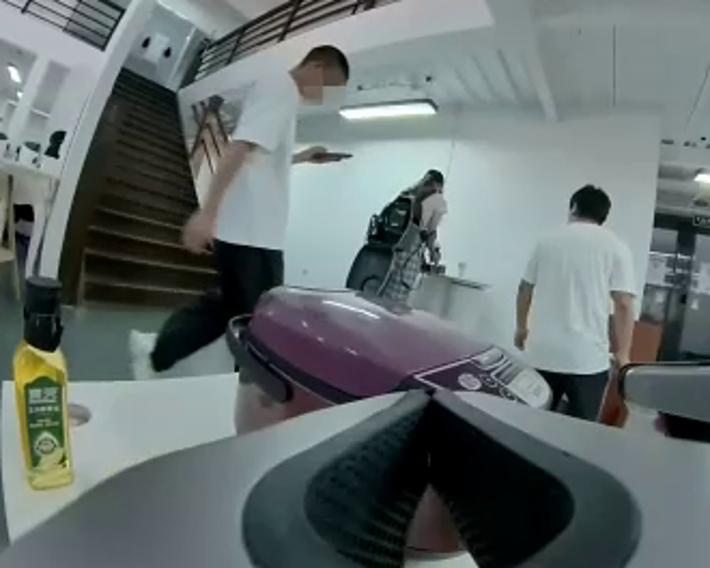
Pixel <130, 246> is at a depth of 2568 mm.
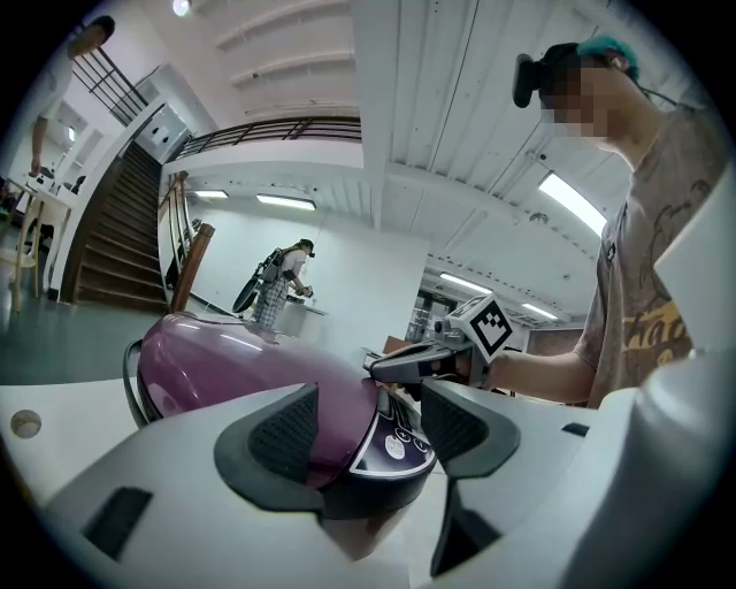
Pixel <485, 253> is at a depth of 2801 mm.
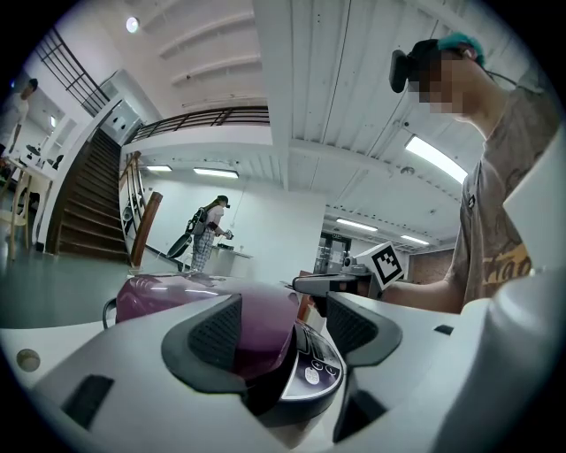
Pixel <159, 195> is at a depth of 1779 mm.
